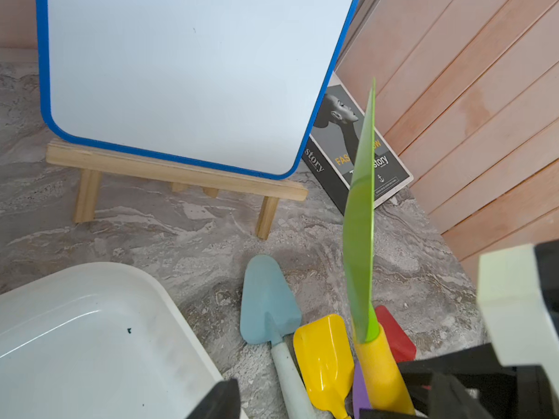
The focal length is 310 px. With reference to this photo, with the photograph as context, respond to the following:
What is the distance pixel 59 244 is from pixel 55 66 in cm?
14.5

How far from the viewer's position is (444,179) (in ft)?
1.923

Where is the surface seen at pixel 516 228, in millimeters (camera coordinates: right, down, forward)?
(444, 33, 507)

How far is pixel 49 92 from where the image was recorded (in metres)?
0.254

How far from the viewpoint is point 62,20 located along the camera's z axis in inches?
9.12

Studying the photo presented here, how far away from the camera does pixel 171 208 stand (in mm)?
373

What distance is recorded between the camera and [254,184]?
1.053 feet

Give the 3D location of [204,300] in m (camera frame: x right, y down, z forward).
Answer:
(-0.074, 0.088, 0.339)

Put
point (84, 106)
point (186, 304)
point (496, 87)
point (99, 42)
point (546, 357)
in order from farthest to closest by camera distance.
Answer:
point (496, 87)
point (186, 304)
point (84, 106)
point (99, 42)
point (546, 357)

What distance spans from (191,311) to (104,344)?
72 millimetres

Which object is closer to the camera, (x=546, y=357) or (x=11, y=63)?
(x=546, y=357)

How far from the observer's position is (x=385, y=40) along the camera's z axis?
60.1 centimetres

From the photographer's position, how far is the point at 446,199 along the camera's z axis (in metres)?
0.590

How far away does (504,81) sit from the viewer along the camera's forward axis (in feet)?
1.540

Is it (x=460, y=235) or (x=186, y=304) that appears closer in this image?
(x=186, y=304)

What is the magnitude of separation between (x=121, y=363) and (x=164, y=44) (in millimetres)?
241

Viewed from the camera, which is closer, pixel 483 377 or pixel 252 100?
pixel 483 377

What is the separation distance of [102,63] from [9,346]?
0.207 metres

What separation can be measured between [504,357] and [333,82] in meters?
0.551

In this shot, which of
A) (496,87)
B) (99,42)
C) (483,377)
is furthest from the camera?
(496,87)

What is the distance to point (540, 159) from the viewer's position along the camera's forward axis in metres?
0.456

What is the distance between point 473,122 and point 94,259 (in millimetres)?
594

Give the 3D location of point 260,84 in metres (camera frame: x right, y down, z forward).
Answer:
(-0.014, -0.103, 0.282)
